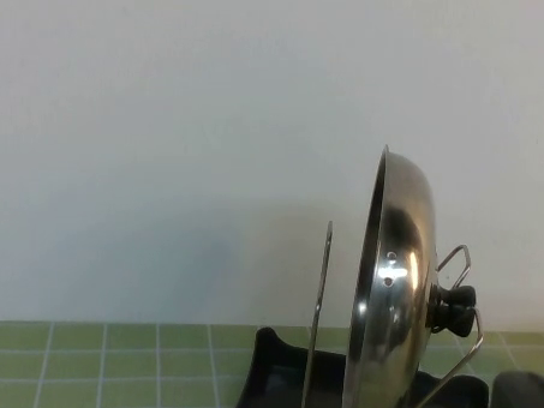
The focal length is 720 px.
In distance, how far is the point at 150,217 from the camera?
0.62 meters

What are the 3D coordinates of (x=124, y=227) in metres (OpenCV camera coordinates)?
(-0.128, 0.020, 0.627)

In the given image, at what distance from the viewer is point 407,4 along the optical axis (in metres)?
0.56

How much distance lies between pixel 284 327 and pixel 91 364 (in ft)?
0.60

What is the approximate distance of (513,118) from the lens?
2.044ft

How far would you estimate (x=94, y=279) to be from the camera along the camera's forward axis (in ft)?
2.13

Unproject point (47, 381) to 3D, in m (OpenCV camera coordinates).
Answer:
(-0.186, 0.147, 0.596)

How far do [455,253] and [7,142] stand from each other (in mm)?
409

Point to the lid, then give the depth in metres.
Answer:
[395, 291], 0.425 metres

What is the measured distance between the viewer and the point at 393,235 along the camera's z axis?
427 mm

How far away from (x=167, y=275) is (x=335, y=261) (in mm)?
155

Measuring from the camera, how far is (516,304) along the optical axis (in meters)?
0.72

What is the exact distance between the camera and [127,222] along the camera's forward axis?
62.6cm

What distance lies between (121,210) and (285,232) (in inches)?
5.68

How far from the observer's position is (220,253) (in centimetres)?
65.0
